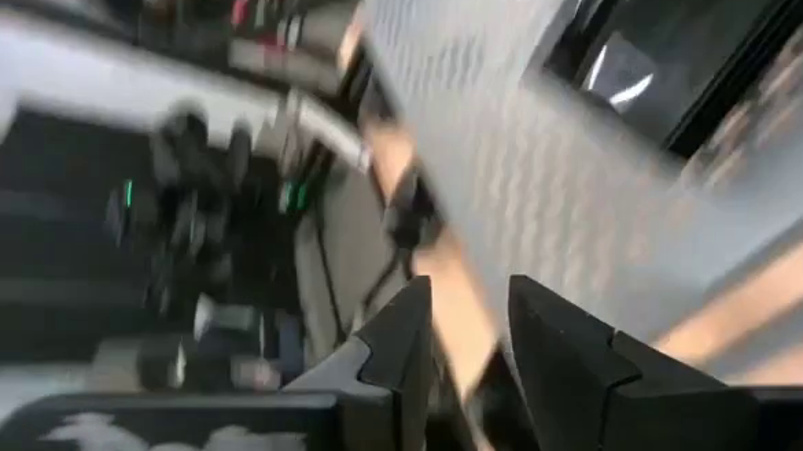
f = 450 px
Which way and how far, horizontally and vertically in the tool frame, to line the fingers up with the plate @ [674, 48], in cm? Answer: 5.5 centimeters to the right; 5.8 centimeters up
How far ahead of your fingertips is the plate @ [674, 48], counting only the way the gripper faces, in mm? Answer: 37 millimeters
